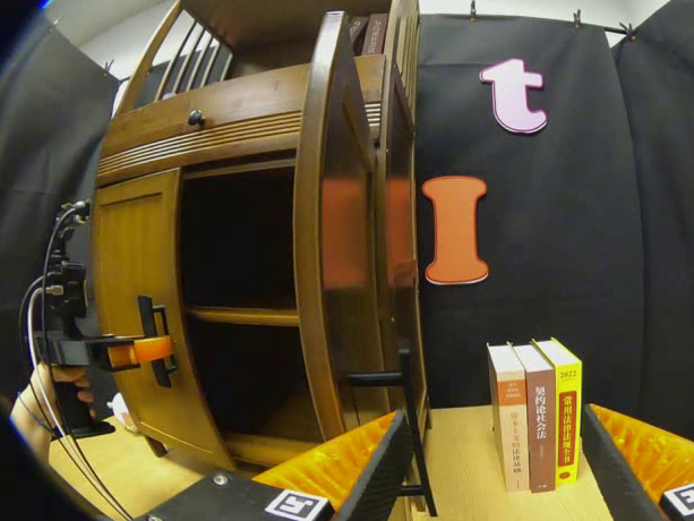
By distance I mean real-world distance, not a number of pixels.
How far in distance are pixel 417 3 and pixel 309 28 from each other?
0.34m

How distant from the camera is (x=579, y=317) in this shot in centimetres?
84.5

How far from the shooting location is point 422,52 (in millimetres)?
1008

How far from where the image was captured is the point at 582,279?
2.775ft

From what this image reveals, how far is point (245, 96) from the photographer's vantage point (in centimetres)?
51.0

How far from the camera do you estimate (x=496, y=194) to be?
0.93m

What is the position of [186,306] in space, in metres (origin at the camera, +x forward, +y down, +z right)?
(0.543, 0.082, -0.269)

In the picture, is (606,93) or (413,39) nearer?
(413,39)

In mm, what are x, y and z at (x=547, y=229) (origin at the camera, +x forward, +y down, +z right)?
(886, -98, 550)

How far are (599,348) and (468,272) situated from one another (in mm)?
467

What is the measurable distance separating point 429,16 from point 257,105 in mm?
978

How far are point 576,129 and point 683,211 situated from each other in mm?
438

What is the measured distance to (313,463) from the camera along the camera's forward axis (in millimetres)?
107

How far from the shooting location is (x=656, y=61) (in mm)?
658

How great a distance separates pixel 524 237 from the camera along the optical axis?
0.91 metres

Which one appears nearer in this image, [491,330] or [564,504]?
[564,504]

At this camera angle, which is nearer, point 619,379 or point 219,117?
point 219,117

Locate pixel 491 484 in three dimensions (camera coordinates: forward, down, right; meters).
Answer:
(0.514, 0.476, 0.212)

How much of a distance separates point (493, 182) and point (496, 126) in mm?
207

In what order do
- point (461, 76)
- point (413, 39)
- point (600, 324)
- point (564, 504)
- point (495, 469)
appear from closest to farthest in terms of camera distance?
1. point (564, 504)
2. point (495, 469)
3. point (413, 39)
4. point (600, 324)
5. point (461, 76)

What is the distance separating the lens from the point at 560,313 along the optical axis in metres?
0.86

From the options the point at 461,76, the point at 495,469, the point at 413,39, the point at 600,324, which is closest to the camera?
the point at 495,469

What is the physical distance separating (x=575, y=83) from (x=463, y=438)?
125.0cm
